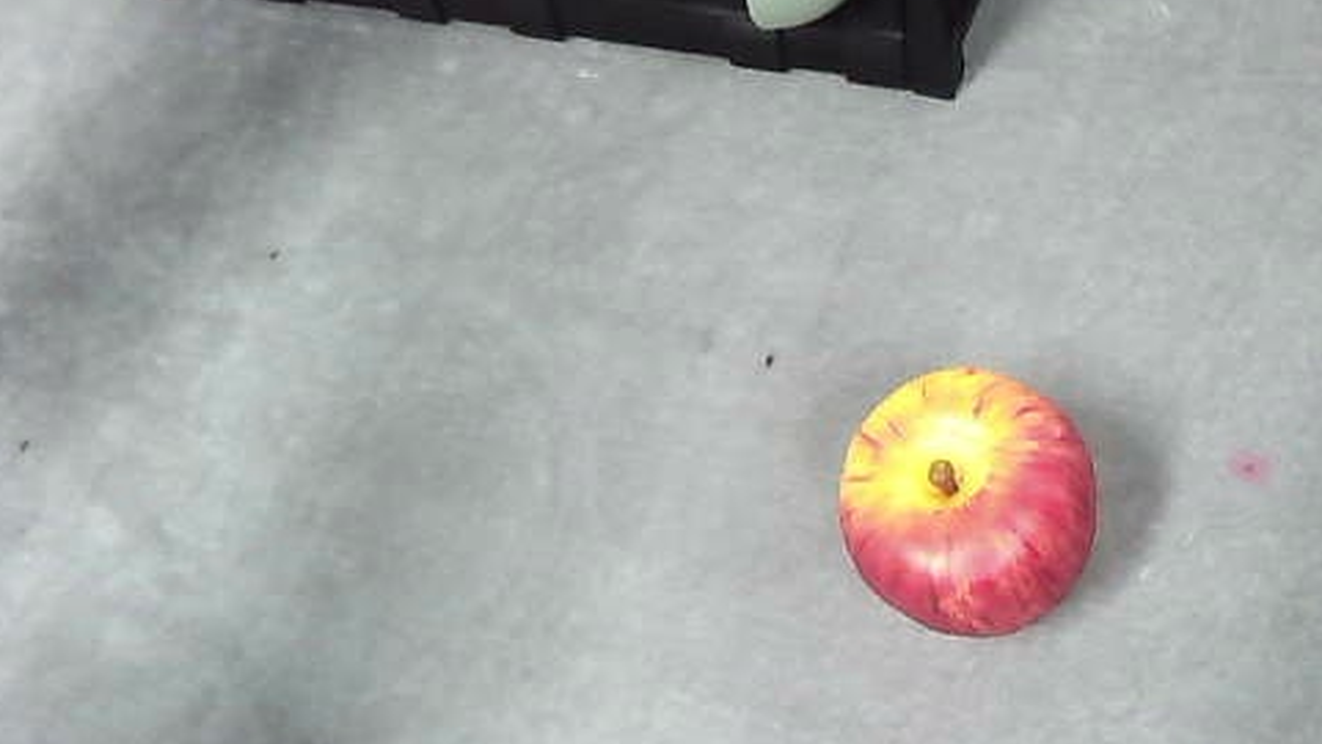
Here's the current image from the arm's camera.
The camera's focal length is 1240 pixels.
Operator: Which way, right or left, is the wrong direction to pan the camera to centre the apple?
Robot: left
Operator: Suppose a robot drags the apple a little to the right. Relative to the image, is that away from the centre or toward the centre?
Robot: away from the centre
